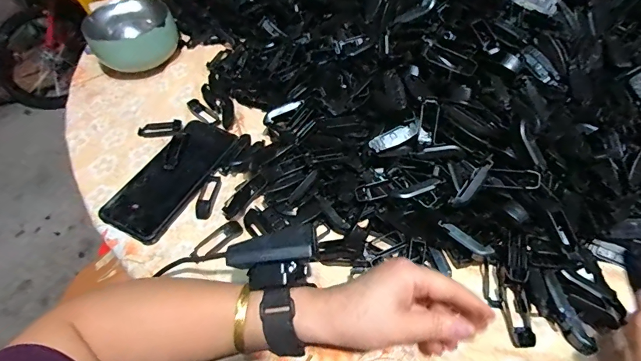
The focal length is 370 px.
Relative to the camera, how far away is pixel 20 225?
1308 mm

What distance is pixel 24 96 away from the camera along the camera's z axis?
1.856 metres

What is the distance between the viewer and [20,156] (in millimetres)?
1488

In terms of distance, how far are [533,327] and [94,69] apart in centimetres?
67.0

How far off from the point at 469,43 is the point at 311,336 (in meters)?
0.333

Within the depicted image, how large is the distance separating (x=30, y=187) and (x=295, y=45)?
4.758 ft

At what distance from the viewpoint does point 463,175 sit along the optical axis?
368mm

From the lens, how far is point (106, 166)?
0.447 metres

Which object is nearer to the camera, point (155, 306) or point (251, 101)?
point (155, 306)

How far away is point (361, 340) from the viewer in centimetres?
26.0

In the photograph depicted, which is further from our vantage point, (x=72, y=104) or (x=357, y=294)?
(x=72, y=104)

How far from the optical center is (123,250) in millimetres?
380

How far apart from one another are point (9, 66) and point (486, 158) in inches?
90.49

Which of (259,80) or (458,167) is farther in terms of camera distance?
(259,80)

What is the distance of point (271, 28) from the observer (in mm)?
555

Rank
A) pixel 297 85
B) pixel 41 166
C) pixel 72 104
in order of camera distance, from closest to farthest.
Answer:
pixel 297 85 → pixel 72 104 → pixel 41 166

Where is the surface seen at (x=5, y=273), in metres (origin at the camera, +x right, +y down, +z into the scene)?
(-1.060, 0.313, 1.237)

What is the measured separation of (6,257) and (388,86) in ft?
4.775

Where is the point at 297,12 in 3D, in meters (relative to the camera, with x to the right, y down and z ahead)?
(-0.035, -0.256, 0.564)

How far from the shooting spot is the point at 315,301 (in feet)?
0.884

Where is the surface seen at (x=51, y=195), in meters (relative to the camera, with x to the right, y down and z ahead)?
(-1.027, 0.059, 1.405)

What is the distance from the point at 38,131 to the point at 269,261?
67.49 inches

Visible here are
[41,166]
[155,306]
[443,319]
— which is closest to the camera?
[443,319]
